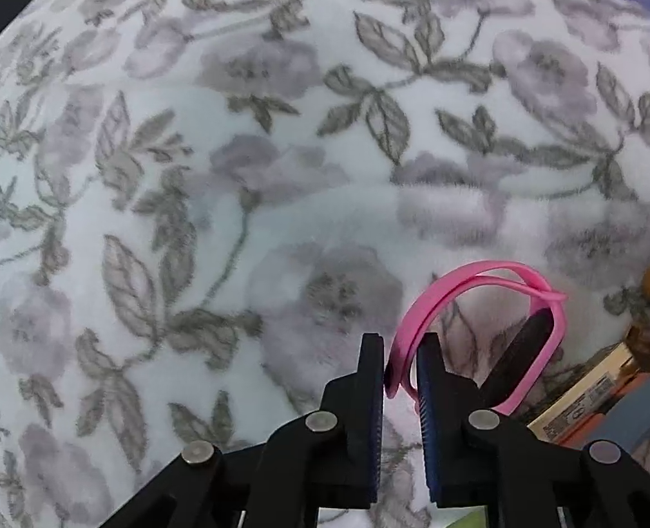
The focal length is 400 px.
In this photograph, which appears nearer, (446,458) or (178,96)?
(446,458)

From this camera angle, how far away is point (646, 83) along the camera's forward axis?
178mm

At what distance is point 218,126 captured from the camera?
19.1 centimetres

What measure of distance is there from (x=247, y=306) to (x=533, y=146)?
6.18 inches

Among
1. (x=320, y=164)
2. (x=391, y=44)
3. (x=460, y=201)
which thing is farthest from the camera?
(x=391, y=44)

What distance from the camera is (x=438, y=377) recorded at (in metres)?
0.095

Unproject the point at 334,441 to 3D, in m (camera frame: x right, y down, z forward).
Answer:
(0.001, 0.037, 0.076)

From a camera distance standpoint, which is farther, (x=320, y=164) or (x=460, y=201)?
(x=320, y=164)

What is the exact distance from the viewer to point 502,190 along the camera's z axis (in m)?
0.168

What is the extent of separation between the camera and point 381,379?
0.096 meters

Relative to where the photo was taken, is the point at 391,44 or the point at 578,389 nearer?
the point at 578,389

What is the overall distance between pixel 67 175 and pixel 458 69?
236 mm

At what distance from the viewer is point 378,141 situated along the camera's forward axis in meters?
0.181

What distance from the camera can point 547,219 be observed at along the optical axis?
0.488ft

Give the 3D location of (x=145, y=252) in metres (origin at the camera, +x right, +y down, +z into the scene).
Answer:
(-0.087, -0.005, 0.177)

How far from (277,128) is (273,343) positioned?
102 mm

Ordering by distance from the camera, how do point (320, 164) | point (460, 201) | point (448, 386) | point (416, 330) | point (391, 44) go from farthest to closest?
point (391, 44)
point (320, 164)
point (460, 201)
point (416, 330)
point (448, 386)

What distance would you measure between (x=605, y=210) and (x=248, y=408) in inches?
7.10

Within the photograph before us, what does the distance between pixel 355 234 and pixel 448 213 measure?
0.130ft

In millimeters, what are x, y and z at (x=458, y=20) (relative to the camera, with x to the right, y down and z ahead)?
(78, -153, 203)

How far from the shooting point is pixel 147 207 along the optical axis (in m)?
0.182

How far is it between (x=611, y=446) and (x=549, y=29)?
254mm

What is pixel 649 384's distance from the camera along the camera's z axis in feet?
0.344
